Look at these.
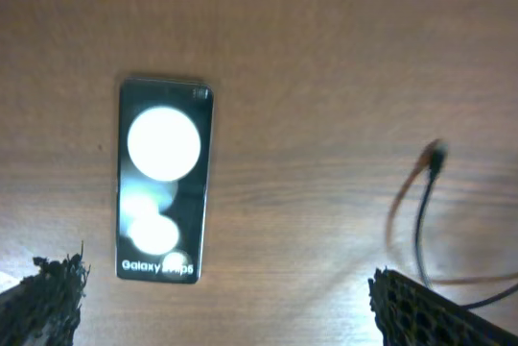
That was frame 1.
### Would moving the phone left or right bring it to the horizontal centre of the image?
right

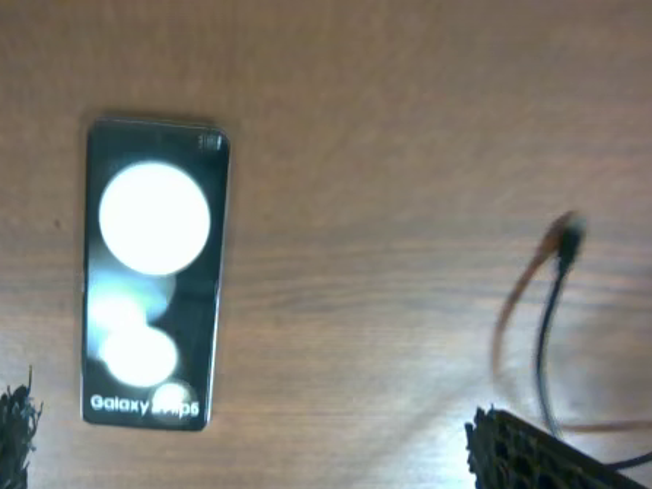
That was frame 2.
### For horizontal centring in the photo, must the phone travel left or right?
right

